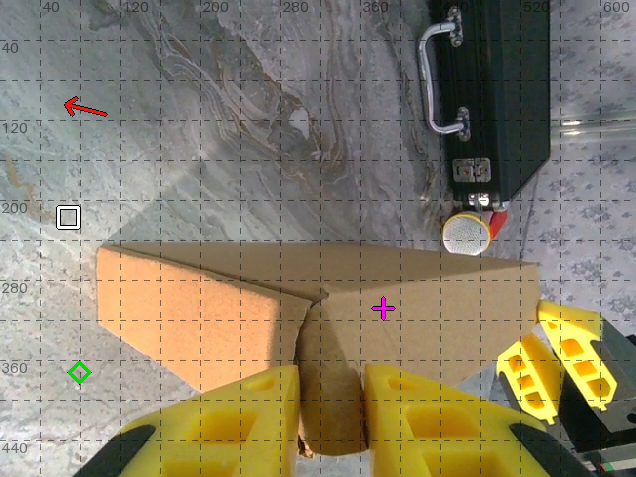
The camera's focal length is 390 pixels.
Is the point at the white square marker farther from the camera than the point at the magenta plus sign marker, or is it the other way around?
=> My answer is the point at the white square marker.
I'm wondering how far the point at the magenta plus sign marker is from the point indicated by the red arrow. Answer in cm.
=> It comes to 16.2 cm.
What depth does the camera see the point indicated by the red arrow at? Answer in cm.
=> Somewhere near 16.9 cm.
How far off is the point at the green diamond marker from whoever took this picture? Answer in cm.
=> That's 18.3 cm.
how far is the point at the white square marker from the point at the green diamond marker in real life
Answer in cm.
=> The distance is about 7.3 cm.
